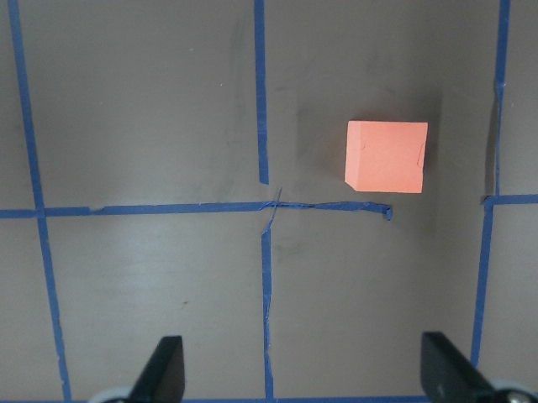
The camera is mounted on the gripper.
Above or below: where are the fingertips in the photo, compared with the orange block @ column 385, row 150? below
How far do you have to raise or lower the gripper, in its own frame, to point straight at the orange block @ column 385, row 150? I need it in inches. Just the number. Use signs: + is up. +3.2
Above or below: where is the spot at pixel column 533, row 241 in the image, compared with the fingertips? above
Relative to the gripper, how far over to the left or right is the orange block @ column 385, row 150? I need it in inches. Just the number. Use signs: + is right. +3.6
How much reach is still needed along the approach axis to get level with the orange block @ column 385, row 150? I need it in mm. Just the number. 204
